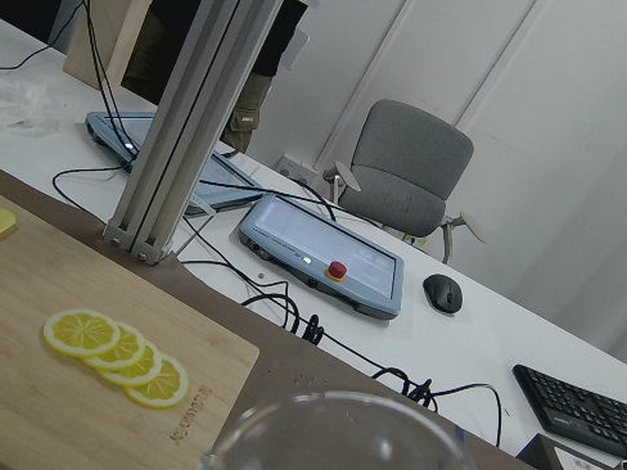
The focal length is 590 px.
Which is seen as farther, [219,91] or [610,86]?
[610,86]

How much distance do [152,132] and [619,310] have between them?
228.2cm

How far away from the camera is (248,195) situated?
1.063 metres

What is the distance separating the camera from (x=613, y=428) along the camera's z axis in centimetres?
102.6

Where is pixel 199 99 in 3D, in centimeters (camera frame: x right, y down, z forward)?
(-10.5, -12.6, 54.1)

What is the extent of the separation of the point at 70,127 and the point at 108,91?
0.243 meters

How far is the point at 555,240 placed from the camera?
2530 mm

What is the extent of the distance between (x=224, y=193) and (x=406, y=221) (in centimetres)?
119.8

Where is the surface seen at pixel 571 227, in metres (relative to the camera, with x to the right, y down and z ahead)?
(1.053, -0.031, 2.498)

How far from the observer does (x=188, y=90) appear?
540mm

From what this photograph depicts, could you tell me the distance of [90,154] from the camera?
97.9cm

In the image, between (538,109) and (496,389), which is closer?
(496,389)

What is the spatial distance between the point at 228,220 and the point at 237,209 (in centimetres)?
5.0

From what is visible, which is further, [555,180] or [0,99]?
[555,180]

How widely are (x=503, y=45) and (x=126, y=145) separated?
1732 millimetres

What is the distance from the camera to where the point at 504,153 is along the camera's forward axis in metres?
2.422

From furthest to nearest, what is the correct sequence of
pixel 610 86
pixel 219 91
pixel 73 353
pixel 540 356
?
pixel 610 86, pixel 540 356, pixel 219 91, pixel 73 353

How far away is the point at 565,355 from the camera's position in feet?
4.041

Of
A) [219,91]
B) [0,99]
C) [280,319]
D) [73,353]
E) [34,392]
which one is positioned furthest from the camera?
[0,99]

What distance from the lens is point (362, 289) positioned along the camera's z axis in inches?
38.45

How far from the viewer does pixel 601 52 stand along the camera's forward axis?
222.3 centimetres

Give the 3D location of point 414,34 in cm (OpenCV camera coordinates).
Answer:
(38.8, -77.7, 228.8)

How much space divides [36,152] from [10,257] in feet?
1.500
